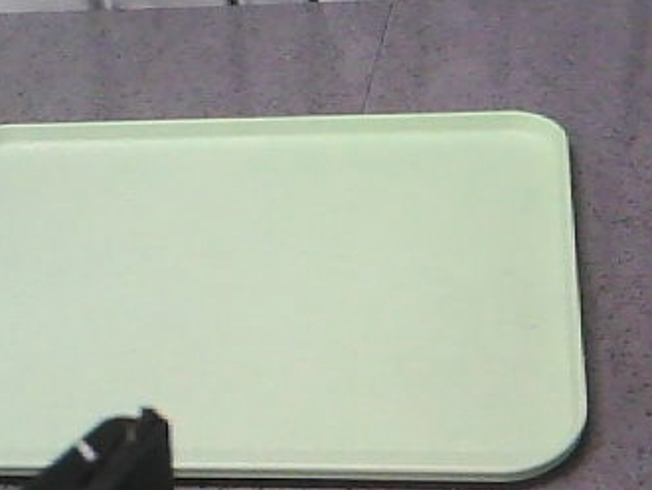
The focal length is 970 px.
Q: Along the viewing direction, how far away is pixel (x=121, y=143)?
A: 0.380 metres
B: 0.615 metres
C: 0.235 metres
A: B
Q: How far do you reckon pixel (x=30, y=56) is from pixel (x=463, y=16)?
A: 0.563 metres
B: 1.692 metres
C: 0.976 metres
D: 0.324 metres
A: D
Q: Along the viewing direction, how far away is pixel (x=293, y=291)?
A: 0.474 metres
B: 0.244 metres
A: A
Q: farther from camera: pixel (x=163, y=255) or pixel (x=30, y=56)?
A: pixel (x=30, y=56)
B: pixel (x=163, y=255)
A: A
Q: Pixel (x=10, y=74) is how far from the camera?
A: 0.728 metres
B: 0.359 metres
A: A
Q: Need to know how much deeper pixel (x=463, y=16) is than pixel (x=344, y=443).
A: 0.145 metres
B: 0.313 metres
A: B
